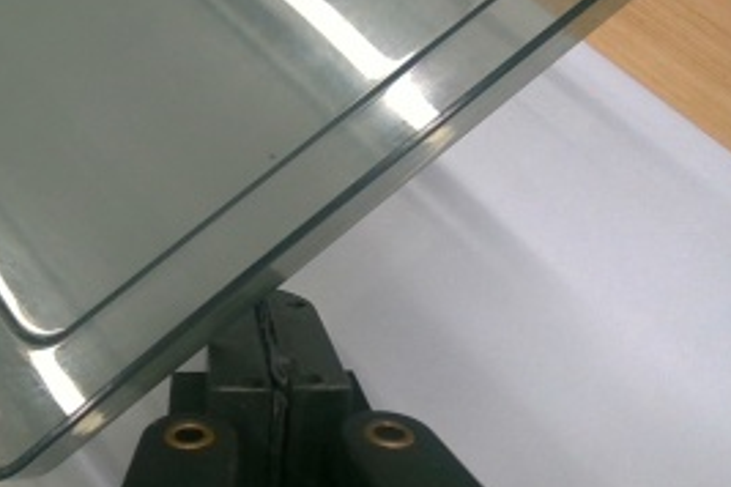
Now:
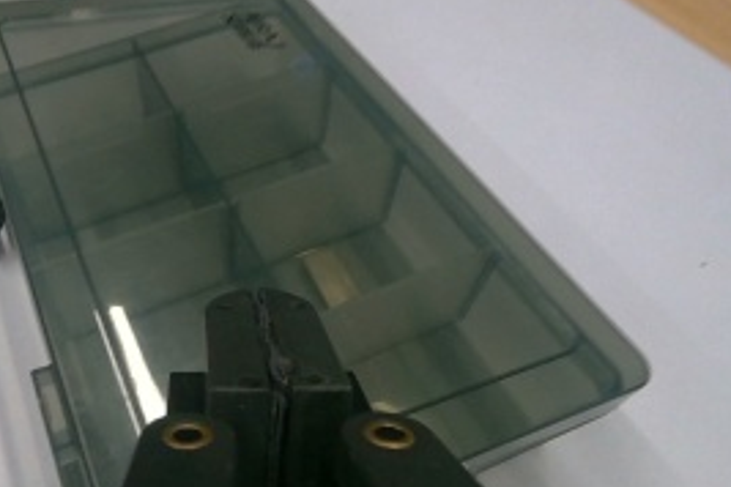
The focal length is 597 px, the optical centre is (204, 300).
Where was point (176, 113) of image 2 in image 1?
out of view
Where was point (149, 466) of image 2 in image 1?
on the gripper
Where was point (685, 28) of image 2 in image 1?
out of view
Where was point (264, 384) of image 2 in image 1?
on the gripper
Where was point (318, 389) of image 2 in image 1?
on the gripper
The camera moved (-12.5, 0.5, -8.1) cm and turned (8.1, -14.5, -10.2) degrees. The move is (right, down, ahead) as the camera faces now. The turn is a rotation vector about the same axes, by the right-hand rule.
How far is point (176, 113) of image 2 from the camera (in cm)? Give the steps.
In image 1: out of view, so can't triangulate
Depth ≈ 21.0 cm
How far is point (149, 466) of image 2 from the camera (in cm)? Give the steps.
In image 1: it moves with the camera, so can't triangulate
Depth ≈ 6.6 cm
